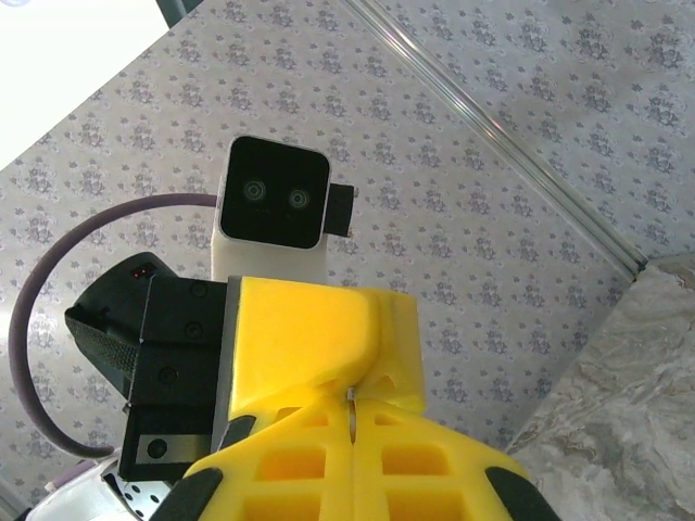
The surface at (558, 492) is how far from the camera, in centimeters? 52.9 cm
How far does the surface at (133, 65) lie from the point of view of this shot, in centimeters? 75.5 cm
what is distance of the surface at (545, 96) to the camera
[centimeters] 67.1 cm
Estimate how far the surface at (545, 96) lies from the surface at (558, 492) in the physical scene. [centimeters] 57.4 cm
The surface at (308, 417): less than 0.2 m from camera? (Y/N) Y
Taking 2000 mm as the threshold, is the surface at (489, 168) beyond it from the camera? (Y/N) N
